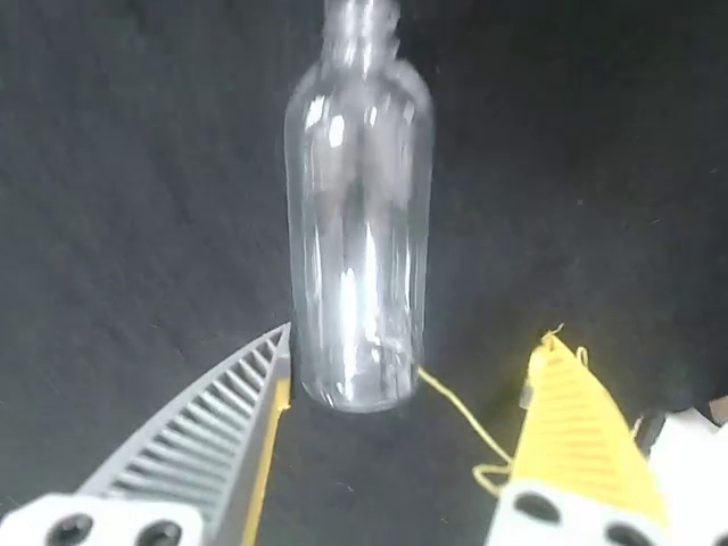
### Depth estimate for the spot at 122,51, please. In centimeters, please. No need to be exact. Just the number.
17

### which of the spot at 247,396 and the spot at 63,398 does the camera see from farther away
spot at 63,398

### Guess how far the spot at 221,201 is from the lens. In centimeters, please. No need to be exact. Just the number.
18

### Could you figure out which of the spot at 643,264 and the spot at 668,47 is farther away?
spot at 643,264

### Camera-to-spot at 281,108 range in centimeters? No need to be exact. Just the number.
17

